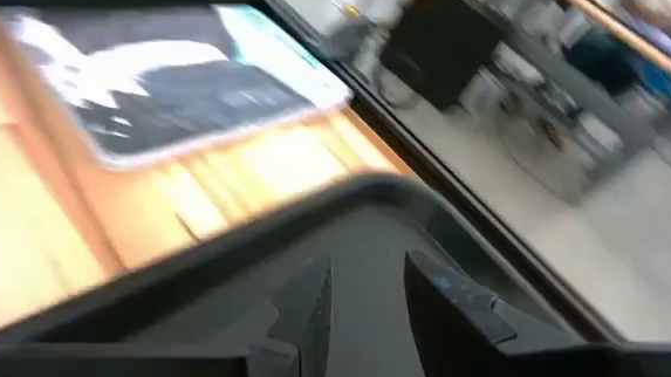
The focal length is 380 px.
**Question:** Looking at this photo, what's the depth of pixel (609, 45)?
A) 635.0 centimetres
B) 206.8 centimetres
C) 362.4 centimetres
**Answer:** B

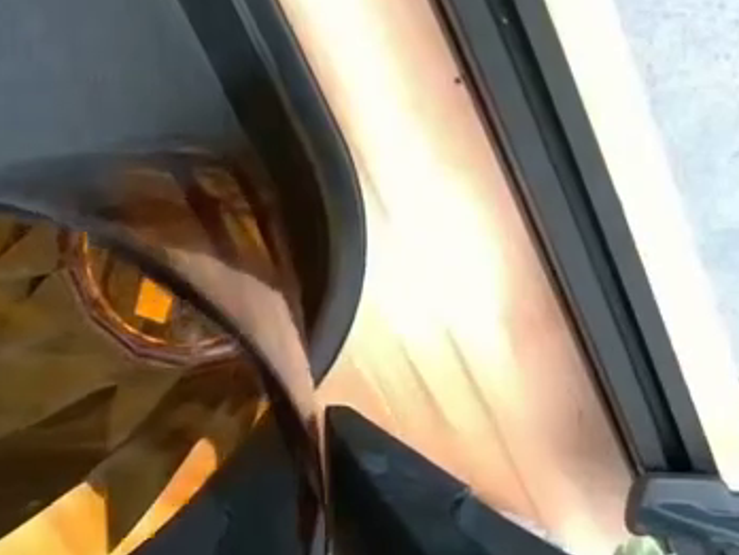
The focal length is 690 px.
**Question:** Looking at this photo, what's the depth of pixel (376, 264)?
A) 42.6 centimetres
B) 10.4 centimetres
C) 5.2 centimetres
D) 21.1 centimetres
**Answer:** D

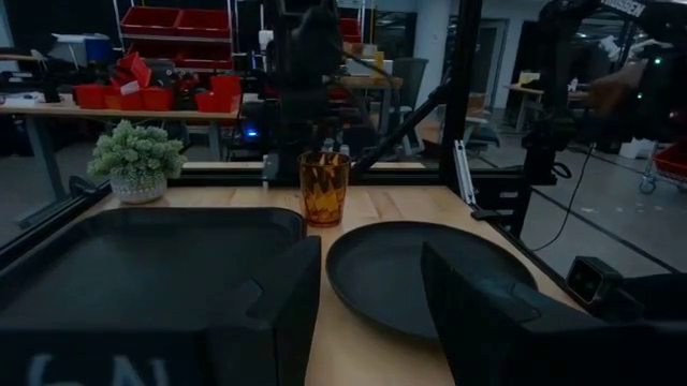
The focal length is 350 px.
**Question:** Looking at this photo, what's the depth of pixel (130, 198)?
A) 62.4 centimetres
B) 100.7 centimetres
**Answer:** A

